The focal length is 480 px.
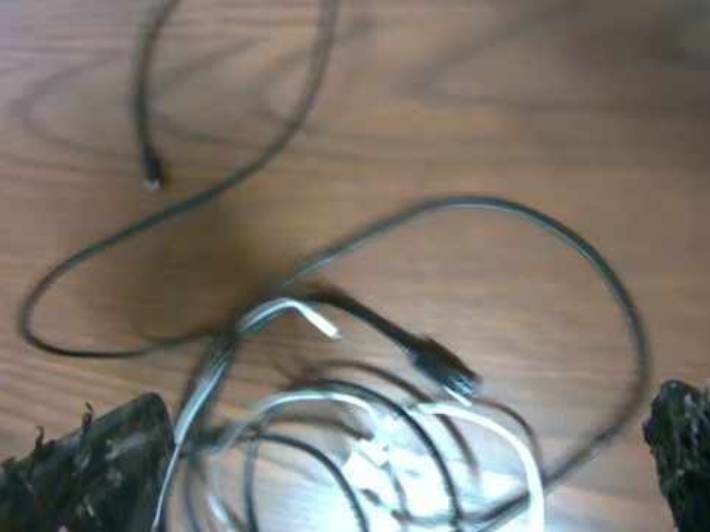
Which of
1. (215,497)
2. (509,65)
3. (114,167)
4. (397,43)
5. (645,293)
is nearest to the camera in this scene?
(645,293)

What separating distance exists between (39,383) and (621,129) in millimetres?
429

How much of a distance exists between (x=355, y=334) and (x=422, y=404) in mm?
57

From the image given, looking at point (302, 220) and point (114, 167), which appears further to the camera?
point (114, 167)

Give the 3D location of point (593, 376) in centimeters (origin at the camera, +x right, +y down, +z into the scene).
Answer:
(12.8, 5.9, 24.6)

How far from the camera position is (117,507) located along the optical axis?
87 millimetres

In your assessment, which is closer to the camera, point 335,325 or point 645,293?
point 645,293

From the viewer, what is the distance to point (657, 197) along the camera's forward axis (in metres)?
0.237

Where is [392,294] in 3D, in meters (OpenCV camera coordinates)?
(0.023, 0.017, 0.285)

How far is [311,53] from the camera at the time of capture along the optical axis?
0.306 metres

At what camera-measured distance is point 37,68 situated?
38.2 centimetres

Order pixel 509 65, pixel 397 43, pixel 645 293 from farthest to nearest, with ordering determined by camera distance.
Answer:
pixel 397 43 > pixel 509 65 > pixel 645 293

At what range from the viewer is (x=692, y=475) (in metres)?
0.078

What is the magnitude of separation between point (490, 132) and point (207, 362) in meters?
0.231

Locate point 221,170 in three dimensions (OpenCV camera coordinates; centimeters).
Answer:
(-8.8, -6.3, 32.6)

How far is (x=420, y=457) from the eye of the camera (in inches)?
10.92

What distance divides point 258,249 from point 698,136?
0.260 metres

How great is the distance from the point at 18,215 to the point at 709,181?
1.520ft

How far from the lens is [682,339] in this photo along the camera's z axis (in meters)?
0.232

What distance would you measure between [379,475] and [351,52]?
10.15 inches

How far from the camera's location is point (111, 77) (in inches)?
14.11

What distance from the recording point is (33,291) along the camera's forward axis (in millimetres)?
379
